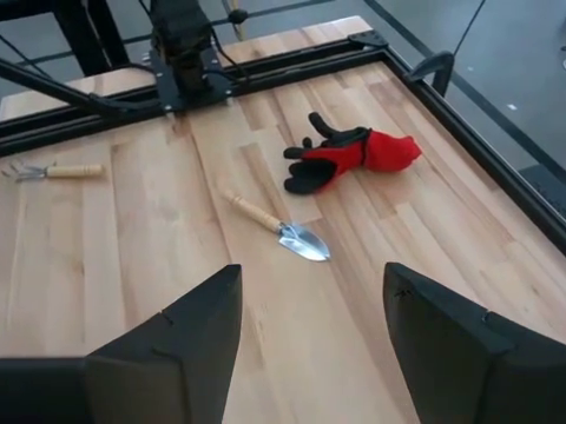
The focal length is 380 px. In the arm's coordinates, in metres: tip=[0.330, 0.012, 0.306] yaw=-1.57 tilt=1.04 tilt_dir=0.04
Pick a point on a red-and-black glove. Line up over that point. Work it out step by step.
Red-and-black glove: at (355, 147)
Going straight down, the gripper lands: below the picture
Gap right in the picture ≈ 0.073 m
Gap up in the picture ≈ 0.350 m
Picture right, in the arm's axes = (cos(yaw), sin(yaw)) = (cos(-1.57), sin(-1.57)) = (0.001, -1.000)
Picture up, in the arm's axes = (-sin(yaw), cos(yaw)) = (1.000, 0.001)
Move = gap right · picture right + gap up · picture up = 0.073 · (0.001, -1.000) + 0.350 · (1.000, 0.001) = (0.350, -0.073) m
New position = tip + move = (0.330, 0.012) + (0.350, -0.073) = (0.680, -0.061) m
Distance to move = √(0.350² + (-0.073)²) = 0.358 m
Lined up to begin with (within 0.02 m)? 0.358 ≥ 0.02, so no
